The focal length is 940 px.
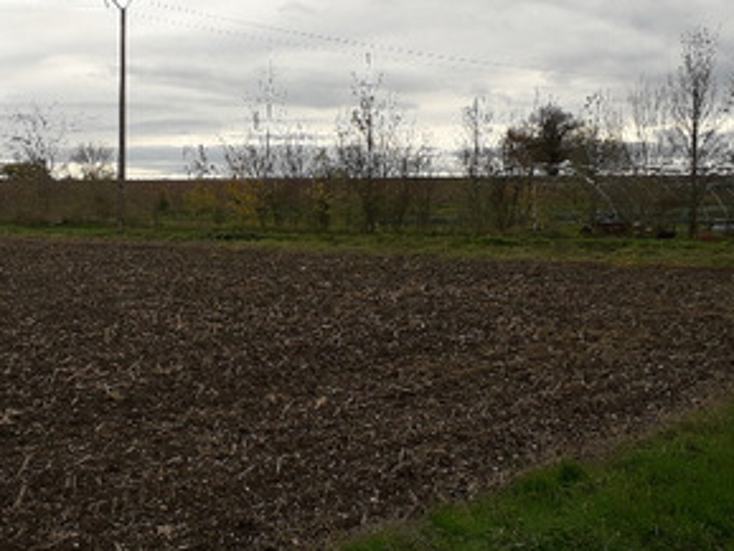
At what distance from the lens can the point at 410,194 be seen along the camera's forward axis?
3750 centimetres

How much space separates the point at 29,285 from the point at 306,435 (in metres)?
13.1

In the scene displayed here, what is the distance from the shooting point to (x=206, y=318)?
51.8ft

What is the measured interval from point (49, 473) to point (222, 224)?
32474mm

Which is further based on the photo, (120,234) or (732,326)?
(120,234)

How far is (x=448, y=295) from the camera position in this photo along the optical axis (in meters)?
19.6

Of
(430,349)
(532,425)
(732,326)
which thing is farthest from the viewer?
(732,326)

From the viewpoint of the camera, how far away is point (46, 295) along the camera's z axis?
18.4 metres

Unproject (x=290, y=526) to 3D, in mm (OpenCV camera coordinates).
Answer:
(-538, 1744, 6541)

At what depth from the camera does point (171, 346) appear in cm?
1312

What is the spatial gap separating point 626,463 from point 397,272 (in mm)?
16157

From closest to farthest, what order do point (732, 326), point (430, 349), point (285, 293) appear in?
point (430, 349) → point (732, 326) → point (285, 293)

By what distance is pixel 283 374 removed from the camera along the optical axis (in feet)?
38.0

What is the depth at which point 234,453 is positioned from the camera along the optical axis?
822cm

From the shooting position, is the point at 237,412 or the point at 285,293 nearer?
the point at 237,412

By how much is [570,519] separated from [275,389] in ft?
15.6

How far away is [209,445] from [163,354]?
434 centimetres

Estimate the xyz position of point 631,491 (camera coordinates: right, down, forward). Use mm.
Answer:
(1963, 1629, 7445)

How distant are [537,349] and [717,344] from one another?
2897mm

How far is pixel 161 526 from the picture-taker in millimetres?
6431

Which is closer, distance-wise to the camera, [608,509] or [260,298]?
[608,509]

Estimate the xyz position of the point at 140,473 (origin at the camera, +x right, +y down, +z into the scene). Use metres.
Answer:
(-1.85, 1.62, 7.56)

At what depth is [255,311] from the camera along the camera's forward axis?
16794mm
